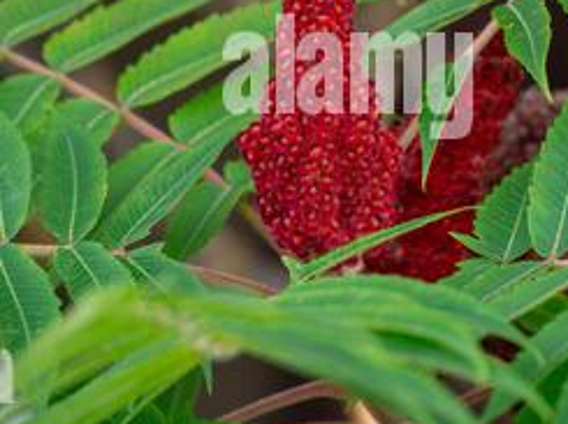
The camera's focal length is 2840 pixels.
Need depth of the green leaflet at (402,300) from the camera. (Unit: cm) 100.5 cm
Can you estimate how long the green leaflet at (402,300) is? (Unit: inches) 3.5 in
